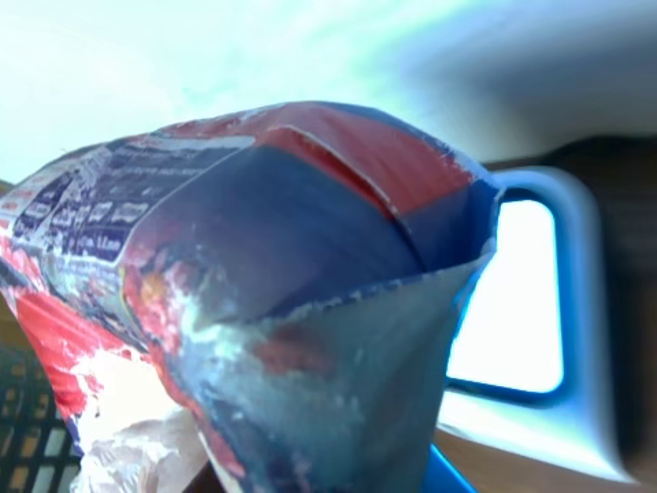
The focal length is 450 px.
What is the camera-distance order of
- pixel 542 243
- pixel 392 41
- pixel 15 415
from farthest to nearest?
pixel 15 415
pixel 392 41
pixel 542 243

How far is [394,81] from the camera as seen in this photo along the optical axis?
0.218m

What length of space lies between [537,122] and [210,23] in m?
0.169

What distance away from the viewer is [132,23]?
21.9 cm

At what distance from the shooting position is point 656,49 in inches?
6.79

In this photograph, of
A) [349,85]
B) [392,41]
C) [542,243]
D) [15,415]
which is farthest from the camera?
[15,415]

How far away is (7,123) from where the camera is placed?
41.0cm

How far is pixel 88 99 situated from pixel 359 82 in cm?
21.3

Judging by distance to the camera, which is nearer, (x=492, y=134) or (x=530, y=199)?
(x=530, y=199)

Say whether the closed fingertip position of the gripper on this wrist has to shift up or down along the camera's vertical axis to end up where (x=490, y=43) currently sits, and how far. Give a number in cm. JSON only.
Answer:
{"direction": "up", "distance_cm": 11.7}

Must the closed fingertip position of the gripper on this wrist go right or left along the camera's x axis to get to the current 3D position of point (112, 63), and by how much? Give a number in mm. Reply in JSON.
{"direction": "left", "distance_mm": 125}

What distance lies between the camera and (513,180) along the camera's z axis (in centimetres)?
18.3

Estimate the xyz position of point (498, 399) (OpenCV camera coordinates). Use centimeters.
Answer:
(6.7, 6.0, 17.8)

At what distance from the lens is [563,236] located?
168 mm

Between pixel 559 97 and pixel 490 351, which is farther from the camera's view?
pixel 559 97

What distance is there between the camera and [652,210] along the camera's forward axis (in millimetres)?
223

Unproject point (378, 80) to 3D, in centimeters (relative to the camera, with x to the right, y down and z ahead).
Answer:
(2.4, -8.2, 22.0)

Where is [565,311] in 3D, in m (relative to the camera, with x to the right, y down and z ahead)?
(0.087, 0.024, 0.166)

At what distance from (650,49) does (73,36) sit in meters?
0.278

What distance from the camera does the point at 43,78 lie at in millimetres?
299

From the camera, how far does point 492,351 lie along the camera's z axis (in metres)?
0.181

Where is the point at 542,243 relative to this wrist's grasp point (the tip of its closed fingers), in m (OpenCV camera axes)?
(0.085, -0.036, 0.076)

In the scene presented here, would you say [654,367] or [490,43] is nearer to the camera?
[490,43]

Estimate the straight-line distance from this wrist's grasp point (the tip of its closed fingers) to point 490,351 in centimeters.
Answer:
11.2

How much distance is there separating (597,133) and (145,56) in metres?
0.244

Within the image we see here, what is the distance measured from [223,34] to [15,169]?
1.678 ft

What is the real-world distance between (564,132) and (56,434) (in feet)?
1.581
